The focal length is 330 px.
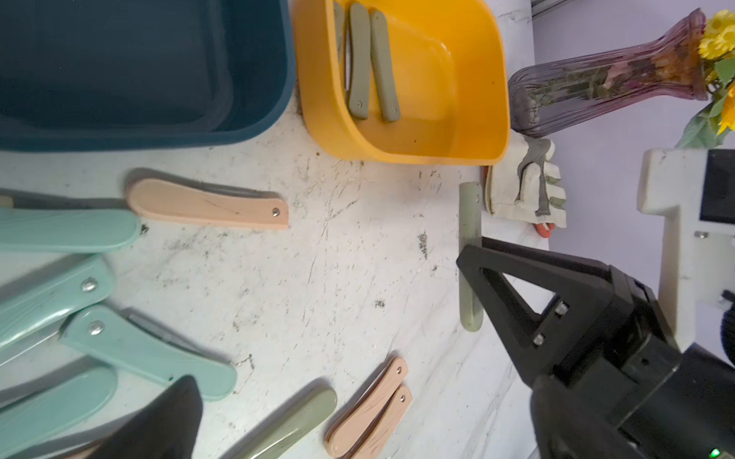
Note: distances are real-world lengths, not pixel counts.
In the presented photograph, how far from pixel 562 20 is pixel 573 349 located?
642 millimetres

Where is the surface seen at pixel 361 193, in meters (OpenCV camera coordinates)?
(-0.006, -0.032, 0.305)

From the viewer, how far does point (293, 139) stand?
261 millimetres

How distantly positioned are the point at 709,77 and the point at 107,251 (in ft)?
1.820

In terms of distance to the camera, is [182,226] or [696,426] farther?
[182,226]

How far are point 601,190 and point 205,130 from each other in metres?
0.636

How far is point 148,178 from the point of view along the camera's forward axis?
19.7 centimetres

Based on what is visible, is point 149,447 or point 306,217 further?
point 306,217

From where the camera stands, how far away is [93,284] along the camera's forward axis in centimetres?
17.6

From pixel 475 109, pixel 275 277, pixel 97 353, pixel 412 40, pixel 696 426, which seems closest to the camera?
pixel 696 426

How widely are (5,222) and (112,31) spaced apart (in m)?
0.109

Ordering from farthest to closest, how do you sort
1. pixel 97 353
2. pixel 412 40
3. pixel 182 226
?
1. pixel 412 40
2. pixel 182 226
3. pixel 97 353

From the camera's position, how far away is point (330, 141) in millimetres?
248

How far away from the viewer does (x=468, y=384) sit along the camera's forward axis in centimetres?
41.2

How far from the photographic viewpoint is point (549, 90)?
46.0 centimetres

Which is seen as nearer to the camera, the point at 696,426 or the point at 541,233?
the point at 696,426

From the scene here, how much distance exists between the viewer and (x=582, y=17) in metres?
0.563

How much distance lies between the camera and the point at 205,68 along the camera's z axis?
0.700 ft

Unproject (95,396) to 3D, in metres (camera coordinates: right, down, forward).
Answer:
(-0.140, 0.080, 0.175)

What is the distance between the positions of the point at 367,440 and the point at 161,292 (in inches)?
8.02

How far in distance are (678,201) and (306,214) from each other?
0.228 meters

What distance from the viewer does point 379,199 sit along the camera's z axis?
0.320m

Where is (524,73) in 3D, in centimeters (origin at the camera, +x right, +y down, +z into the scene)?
(23.9, -22.3, 48.4)
